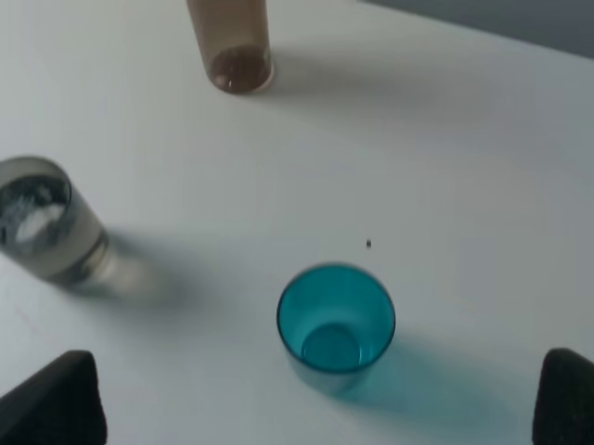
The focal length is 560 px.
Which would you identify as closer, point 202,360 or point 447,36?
point 202,360

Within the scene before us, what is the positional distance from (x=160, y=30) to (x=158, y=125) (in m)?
0.12

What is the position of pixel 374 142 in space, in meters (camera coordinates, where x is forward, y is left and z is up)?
(0.494, -0.066, 0.071)

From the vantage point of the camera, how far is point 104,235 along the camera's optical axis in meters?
0.43

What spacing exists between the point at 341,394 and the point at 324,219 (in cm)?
13.9

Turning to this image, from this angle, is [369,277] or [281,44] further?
[281,44]

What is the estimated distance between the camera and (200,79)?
52.4 centimetres

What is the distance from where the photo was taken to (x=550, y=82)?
53.1 centimetres

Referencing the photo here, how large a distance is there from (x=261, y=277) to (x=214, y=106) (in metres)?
0.17

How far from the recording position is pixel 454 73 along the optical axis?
1.755 feet

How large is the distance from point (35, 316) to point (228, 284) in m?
0.14

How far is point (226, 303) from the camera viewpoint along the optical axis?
1.388 ft

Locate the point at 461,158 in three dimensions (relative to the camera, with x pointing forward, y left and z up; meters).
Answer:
(0.488, -0.140, 0.057)

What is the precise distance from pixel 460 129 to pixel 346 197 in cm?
12.6

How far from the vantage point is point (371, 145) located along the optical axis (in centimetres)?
49.3

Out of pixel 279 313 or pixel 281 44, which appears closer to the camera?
pixel 279 313

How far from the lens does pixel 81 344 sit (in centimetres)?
40.9

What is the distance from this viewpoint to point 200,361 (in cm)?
40.5

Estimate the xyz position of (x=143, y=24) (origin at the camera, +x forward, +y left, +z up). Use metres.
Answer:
(0.557, 0.152, 0.195)

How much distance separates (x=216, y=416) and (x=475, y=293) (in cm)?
21.0

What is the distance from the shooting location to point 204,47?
0.48 m
